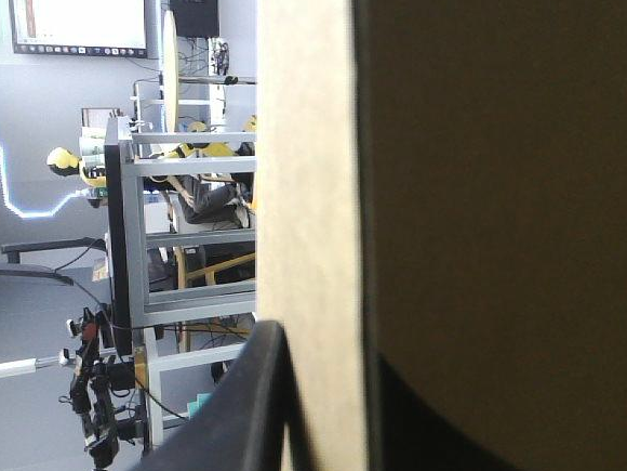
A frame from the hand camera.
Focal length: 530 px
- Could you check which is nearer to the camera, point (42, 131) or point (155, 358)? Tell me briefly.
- That's point (155, 358).
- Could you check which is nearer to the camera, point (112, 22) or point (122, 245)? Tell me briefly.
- That's point (122, 245).
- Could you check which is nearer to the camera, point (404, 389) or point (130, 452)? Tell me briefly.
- That's point (404, 389).
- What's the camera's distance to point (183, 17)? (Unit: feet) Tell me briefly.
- Approximately 15.3 feet.
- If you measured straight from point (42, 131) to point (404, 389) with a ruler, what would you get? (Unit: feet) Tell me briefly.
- Approximately 17.7 feet.
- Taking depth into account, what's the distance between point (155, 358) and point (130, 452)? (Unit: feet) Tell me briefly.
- I'd say 1.9 feet.
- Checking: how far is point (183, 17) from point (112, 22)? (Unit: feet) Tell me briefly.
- ~2.4 feet
